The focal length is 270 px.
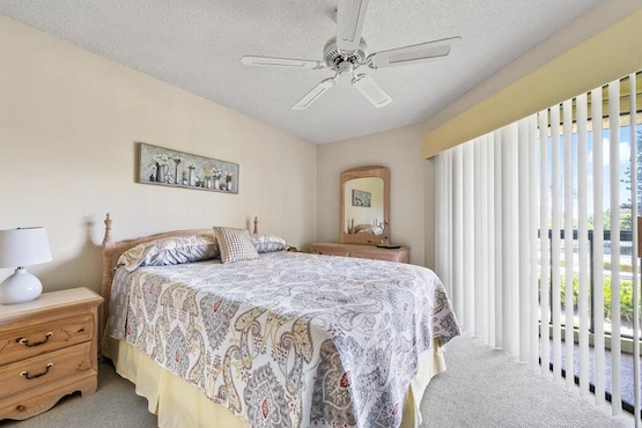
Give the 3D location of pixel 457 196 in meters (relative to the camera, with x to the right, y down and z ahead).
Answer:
(1.48, -0.19, 3.06)

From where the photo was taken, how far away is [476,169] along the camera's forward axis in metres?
2.80

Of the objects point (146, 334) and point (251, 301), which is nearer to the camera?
point (251, 301)

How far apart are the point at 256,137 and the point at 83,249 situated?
228cm

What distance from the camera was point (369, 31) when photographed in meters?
1.93

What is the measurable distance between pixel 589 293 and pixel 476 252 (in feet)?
3.06

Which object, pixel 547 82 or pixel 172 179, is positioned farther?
pixel 172 179

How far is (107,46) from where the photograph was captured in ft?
6.86

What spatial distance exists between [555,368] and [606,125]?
1698mm

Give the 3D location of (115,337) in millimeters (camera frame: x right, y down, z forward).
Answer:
(-1540, 922, 1880)

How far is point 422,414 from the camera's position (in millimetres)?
1652

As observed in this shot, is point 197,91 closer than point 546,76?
No

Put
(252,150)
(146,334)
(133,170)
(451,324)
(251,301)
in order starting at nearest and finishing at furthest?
(251,301) → (146,334) → (451,324) → (133,170) → (252,150)

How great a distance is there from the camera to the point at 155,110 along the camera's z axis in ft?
8.38

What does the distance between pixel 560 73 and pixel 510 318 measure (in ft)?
6.24

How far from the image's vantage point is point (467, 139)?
274cm

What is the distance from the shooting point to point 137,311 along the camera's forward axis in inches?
69.2

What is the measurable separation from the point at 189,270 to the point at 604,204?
9.26 feet

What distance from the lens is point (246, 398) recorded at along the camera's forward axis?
3.50ft

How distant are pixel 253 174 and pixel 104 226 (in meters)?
1.80

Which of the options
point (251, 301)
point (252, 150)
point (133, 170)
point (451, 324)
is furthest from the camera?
point (252, 150)

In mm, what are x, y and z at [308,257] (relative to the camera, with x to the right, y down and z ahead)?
(-141, 446, 2697)

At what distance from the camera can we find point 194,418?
1.30 meters
